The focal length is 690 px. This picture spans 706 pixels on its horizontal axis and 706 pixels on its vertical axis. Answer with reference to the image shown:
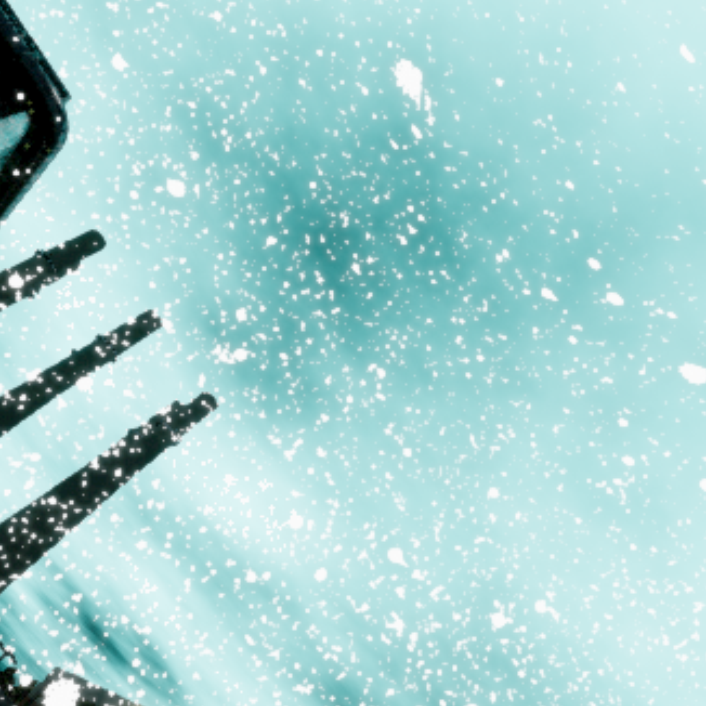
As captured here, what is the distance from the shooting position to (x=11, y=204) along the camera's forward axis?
78.5ft

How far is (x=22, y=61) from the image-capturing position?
740 inches

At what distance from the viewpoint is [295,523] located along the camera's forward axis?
7.71 m

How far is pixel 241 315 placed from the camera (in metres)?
11.7

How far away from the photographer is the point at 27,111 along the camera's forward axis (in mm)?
19223

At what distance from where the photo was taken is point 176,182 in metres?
6.31
